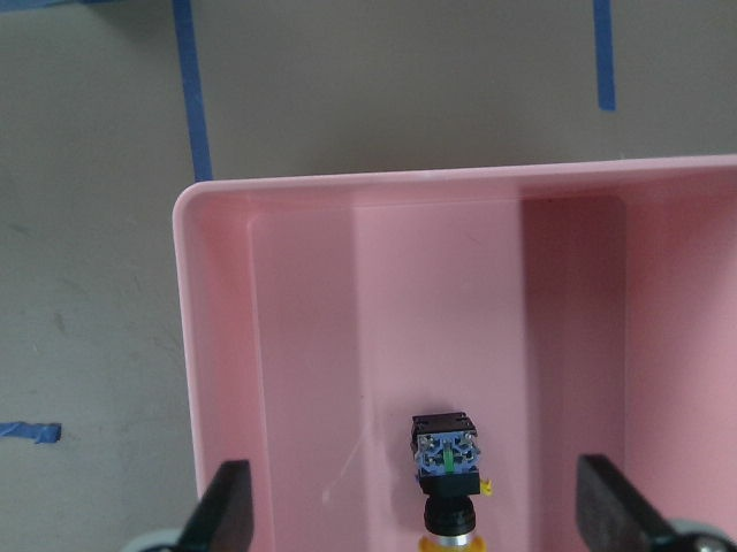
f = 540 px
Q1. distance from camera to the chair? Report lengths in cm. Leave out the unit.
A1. Not in view.

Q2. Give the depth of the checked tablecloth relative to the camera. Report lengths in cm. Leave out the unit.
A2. Not visible.

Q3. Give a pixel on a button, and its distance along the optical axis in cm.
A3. <447, 472>, 28.9 cm

